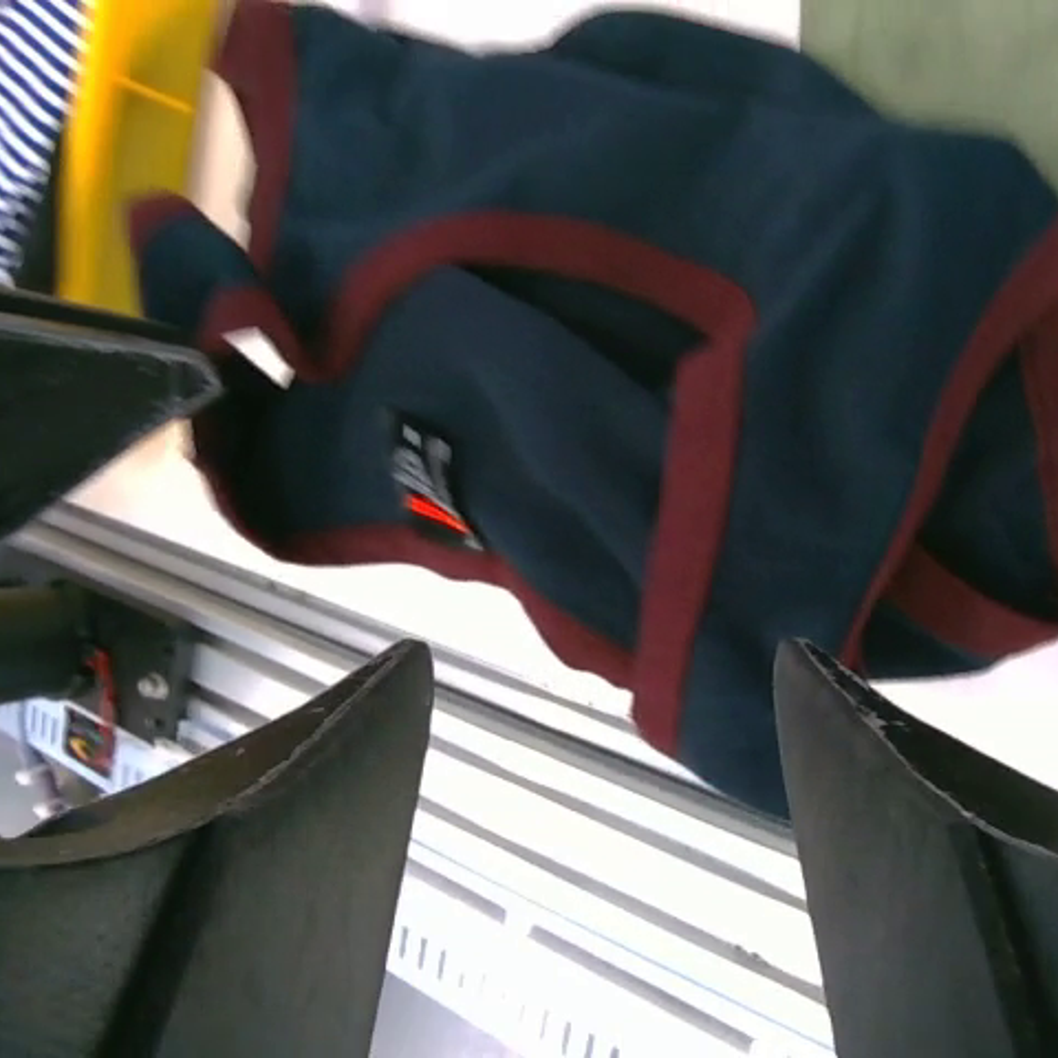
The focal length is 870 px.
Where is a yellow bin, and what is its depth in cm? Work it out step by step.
Pixel: (131, 122)
Opposite edges: (64, 138), (190, 160)
Size in the image = √((190 - 64)² + (160 - 138)²) = 128 px
Real size ≈ 6.0 cm
Distance = focal length × real size / size in the image = 870 × 6.0 / 128 = 40.8 cm
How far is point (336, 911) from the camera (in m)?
0.097
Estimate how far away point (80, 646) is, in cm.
47.3
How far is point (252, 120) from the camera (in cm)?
31.7
